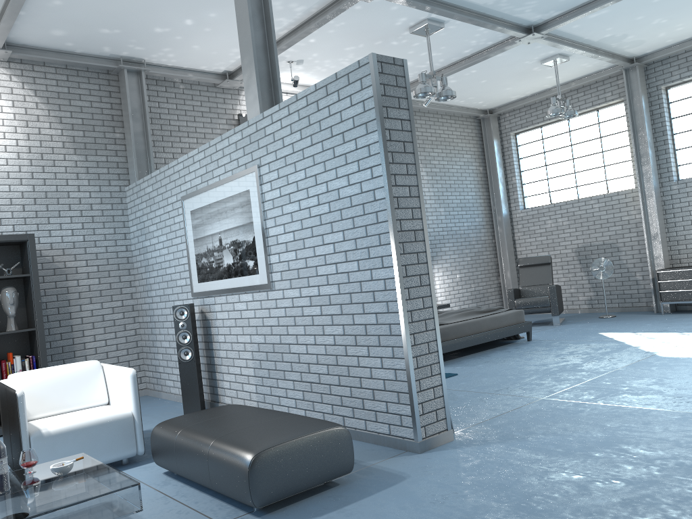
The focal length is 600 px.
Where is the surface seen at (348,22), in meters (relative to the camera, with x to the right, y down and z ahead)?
(0.03, -2.70, 6.83)

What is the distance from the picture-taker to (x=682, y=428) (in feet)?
11.7

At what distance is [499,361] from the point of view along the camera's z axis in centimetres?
660

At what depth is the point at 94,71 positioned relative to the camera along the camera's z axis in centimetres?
713

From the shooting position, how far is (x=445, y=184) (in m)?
10.9

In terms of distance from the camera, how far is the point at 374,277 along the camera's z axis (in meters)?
3.88

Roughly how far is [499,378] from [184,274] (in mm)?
3277

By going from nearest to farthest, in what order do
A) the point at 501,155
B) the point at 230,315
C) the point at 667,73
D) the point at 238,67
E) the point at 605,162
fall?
the point at 230,315 → the point at 238,67 → the point at 667,73 → the point at 605,162 → the point at 501,155

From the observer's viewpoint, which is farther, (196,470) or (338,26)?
(338,26)

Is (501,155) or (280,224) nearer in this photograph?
(280,224)

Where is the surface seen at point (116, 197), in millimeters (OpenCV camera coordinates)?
(-2736, -737, 7147)

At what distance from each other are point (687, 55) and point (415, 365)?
800cm

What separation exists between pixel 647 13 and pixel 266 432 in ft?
24.0

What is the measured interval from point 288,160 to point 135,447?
233 centimetres

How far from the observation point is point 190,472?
3415mm

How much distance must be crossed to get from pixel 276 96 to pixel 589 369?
379 cm

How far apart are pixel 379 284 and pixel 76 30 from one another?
4611 millimetres

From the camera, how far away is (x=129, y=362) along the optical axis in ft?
23.2

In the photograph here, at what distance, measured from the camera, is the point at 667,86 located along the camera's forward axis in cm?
940

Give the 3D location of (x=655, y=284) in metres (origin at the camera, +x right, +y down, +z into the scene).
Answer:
(4.85, 0.40, 9.41)

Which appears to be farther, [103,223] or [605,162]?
[605,162]

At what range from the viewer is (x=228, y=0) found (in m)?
5.97

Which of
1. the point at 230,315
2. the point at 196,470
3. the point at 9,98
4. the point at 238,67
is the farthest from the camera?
the point at 238,67
